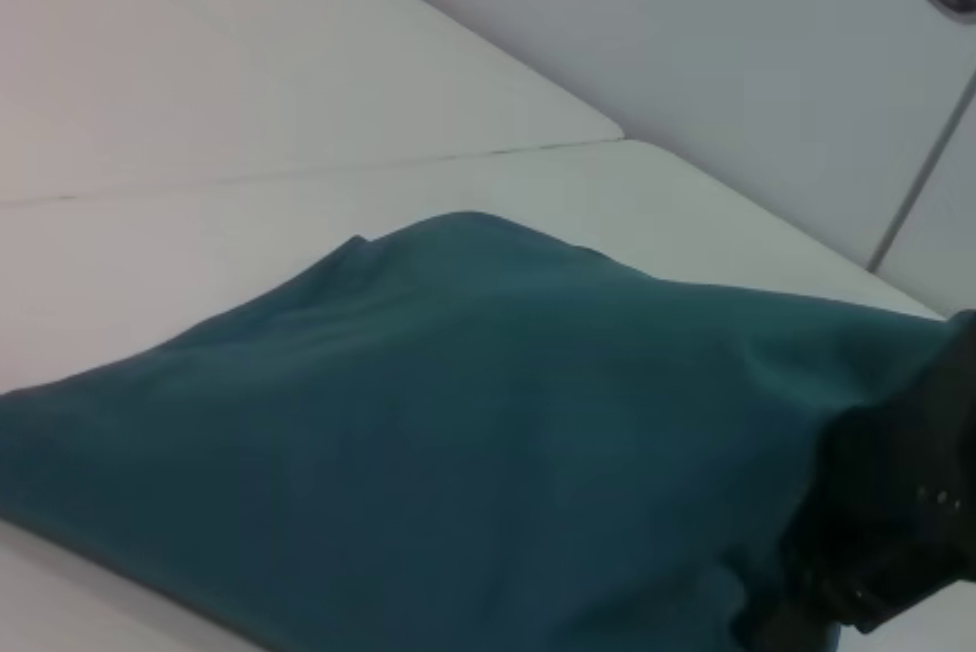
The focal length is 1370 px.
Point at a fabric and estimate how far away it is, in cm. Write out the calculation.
Location: (560, 443)
Edge pixels: (35, 388), (774, 564)
Size in pixels = √((774 - 35)² + (564 - 388)²) = 760 px
Actual size ≈ 22.0 cm
Distance from the camera = focal length · actual size / size in pixels = 1370 · 22.0 / 760 = 39.7 cm
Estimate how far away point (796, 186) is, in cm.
88.8
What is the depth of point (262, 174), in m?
0.601
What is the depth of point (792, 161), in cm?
88.7
